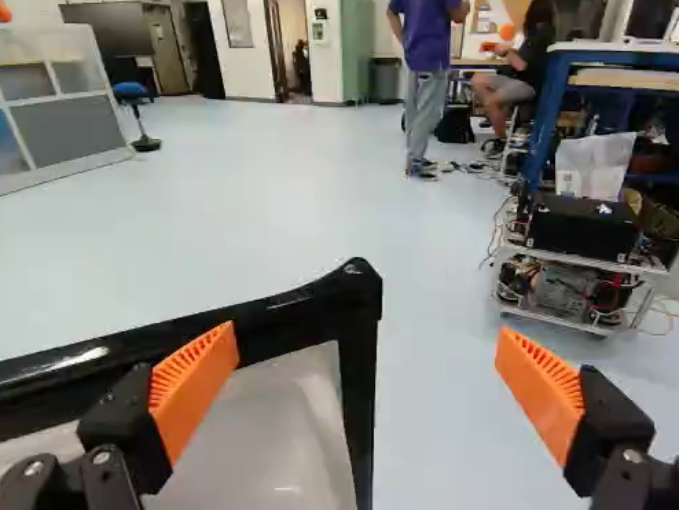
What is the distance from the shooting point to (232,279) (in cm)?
167.1

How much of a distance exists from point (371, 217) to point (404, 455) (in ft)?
5.127

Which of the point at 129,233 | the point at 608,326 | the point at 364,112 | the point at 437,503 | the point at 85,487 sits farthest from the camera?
the point at 364,112

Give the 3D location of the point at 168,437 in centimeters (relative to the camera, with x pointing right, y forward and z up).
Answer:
(-6.2, 12.3, -6.6)

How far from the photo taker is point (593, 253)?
102.9 centimetres

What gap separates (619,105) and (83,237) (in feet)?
10.605

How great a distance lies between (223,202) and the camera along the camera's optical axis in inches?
101.06

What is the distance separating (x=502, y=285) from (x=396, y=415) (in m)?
0.689

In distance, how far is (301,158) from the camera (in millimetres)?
3545

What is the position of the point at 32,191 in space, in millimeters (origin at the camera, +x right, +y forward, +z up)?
(-2589, 2987, 533)

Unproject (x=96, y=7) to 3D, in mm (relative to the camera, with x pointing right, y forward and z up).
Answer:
(-4784, 6861, 4897)

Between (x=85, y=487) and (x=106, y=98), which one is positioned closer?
(x=85, y=487)

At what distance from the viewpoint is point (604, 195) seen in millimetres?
1175

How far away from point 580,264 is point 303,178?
7.738 feet

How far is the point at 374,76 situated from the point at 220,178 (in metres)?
4.991

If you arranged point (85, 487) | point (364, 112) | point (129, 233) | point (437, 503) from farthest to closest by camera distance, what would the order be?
1. point (364, 112)
2. point (129, 233)
3. point (437, 503)
4. point (85, 487)

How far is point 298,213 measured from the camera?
2325 mm

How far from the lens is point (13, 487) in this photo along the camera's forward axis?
0.327 feet

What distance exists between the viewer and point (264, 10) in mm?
6480

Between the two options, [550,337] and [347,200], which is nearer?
[550,337]

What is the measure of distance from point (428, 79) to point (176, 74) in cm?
761.5

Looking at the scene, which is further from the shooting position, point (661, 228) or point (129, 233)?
point (129, 233)

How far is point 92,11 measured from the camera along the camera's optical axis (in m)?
6.867
